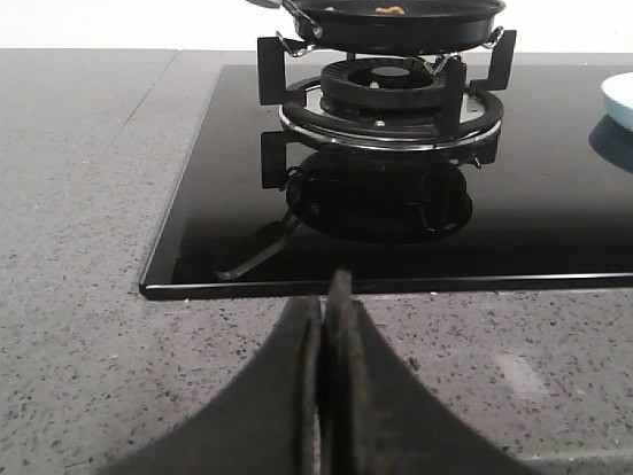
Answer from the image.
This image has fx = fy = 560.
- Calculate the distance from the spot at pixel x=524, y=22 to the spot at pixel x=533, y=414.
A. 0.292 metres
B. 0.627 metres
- B. 0.627 metres
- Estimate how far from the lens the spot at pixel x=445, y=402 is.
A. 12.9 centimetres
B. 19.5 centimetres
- B. 19.5 centimetres
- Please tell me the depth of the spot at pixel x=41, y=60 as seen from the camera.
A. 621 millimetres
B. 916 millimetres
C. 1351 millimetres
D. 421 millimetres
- A. 621 millimetres
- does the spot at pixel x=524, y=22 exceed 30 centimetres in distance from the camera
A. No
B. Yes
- B. Yes
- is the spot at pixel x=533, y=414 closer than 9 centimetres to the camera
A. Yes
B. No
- B. No
